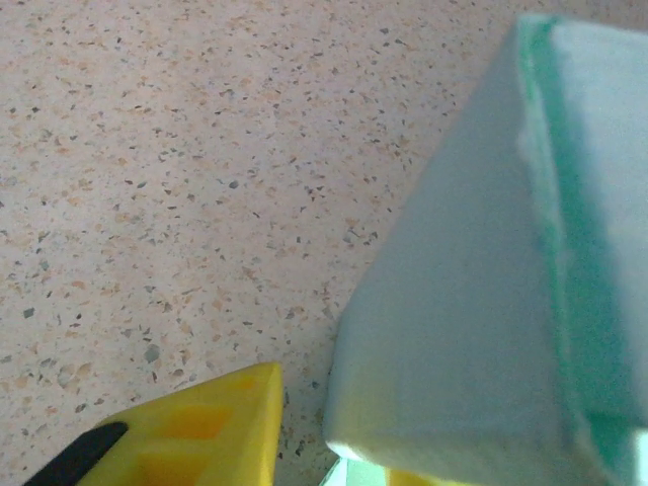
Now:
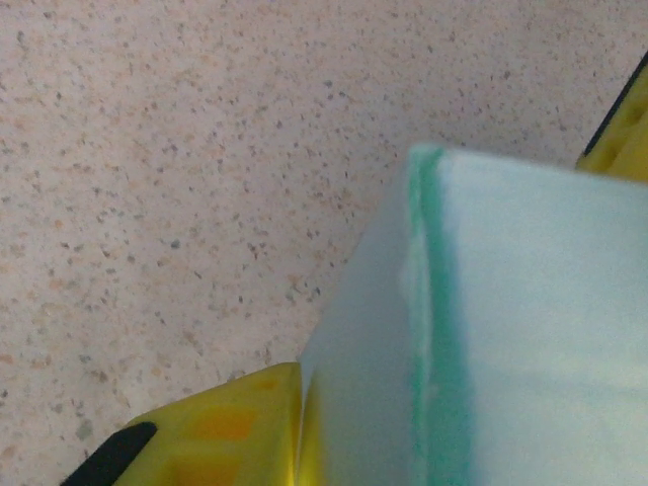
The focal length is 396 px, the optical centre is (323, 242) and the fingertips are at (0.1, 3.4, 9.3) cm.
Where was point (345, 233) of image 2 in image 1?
[403, 180]
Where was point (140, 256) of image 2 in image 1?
[199, 195]
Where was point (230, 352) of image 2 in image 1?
[288, 290]
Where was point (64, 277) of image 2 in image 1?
[128, 212]
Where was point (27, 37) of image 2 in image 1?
out of view
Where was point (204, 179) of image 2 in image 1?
[260, 123]
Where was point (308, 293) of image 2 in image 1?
[365, 236]
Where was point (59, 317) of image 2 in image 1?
[125, 249]
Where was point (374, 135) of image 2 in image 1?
[431, 83]
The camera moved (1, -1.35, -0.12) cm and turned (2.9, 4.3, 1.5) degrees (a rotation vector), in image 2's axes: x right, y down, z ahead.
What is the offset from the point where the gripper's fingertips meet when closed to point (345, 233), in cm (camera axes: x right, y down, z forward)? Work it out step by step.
In image 1: (403, 180)
Lens distortion: small
Without the rotation = (403, 180) rotated by (-2.9, -4.3, -1.5) degrees = (371, 199)
Parallax in y = 199 - 233 = -34 px
Pixels from centre = 199 - 242 = -43 px
Depth = (focal length × move down - pixels from centre × move ahead) / parallax = (396 × (-1.35) - (-43) × (-0.12)) / (-34) = (-534.6 - 5.16) / (-34) = -539.76 / (-34) = 15.9 cm
Right of the camera = (x - centre x) × depth / focal length = (345 - 323) × 15.9 / 396 = 0.9 cm
Down from the camera = (y - centre y) × depth / focal length = (233 - 242) × 15.9 / 396 = -0.4 cm
From the fingertips = (right, down, depth) - fingertips = (0.9, -0.4, 15.9) - (0.1, 3.4, 9.3) = (0.8, -3.8, 6.6) cm
Between the fingers? no
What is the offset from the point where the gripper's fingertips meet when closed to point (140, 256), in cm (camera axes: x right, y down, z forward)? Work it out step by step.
In image 1: (199, 195)
Lens distortion: small
Without the rotation = (199, 195) rotated by (-2.9, -4.3, -1.5) degrees = (165, 218)
Parallax in y = 218 - 256 = -38 px
Pixels from centre = 218 - 242 = -24 px
Depth = (focal length × move down - pixels from centre × move ahead) / parallax = (396 × (-1.35) - (-24) × (-0.12)) / (-38) = (-534.6 - 2.88) / (-38) = -537.48 / (-38) = 14.1 cm
Right of the camera = (x - centre x) × depth / focal length = (140 - 323) × 14.1 / 396 = -6.5 cm
Down from the camera = (y - centre y) × depth / focal length = (256 - 242) × 14.1 / 396 = 0.5 cm
From the fingertips = (right, down, depth) - fingertips = (-6.5, 0.5, 14.1) - (0.1, 3.4, 9.3) = (-6.6, -2.9, 4.8) cm
Between the fingers? no
